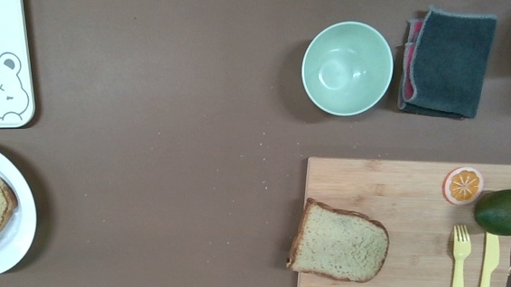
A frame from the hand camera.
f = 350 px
Would a 60 mm slot accommodate the green bowl near (347, 64) widthwise? (yes/no) -> No.
Would a 60 mm slot accommodate the bread near (339, 245) widthwise? (yes/no) -> No.
Tell me the distance between the avocado near (494, 205) and the green bowl near (347, 64). I need it in mm. No need to be exact. -> Around 288 mm.
